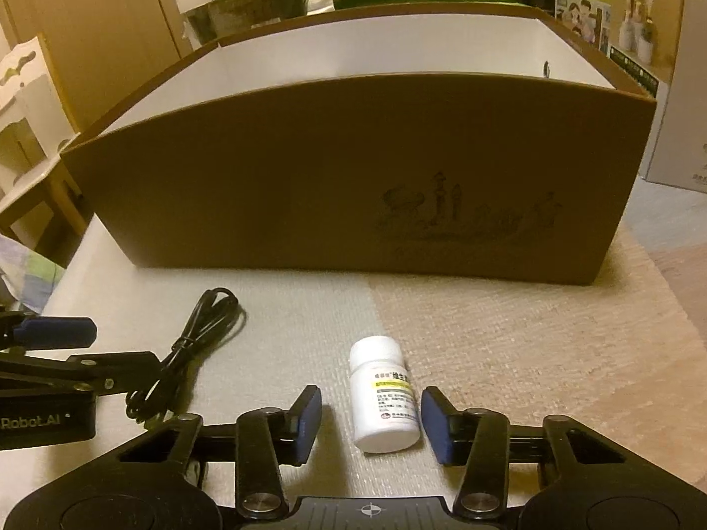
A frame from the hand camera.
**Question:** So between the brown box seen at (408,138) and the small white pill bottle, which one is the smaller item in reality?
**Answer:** The small white pill bottle

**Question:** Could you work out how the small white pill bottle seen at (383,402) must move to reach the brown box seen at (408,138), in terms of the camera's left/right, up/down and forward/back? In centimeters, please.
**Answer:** Right by 1.1 centimetres / up by 10.8 centimetres / back by 0.1 centimetres

